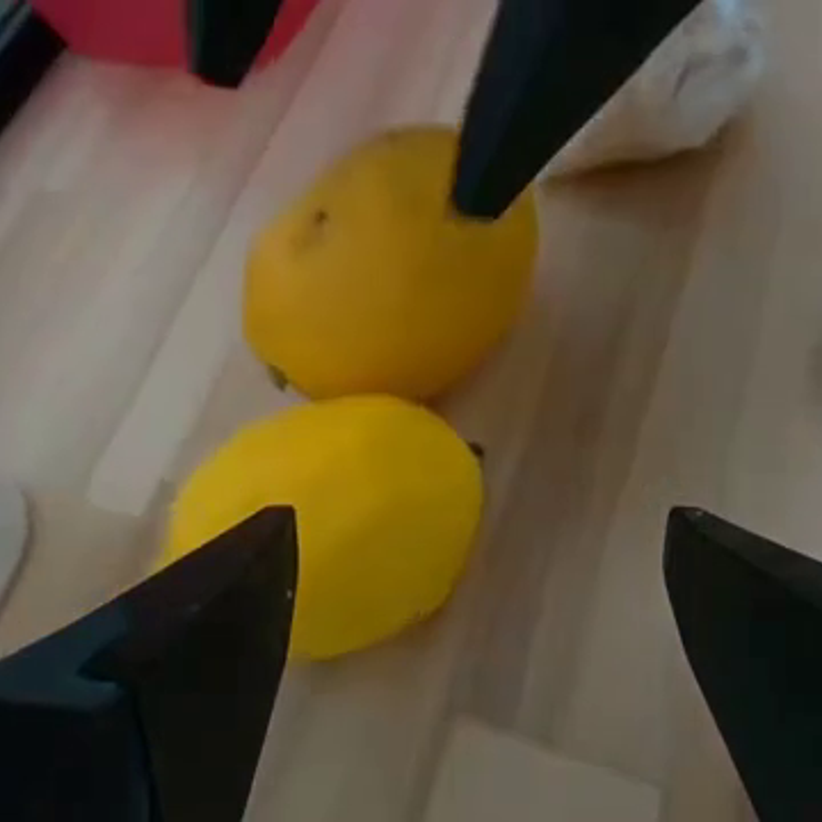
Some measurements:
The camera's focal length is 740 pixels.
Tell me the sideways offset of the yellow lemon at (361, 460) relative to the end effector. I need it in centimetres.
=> 2.2 centimetres to the left
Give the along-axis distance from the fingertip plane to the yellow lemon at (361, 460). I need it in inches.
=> 1.4 inches
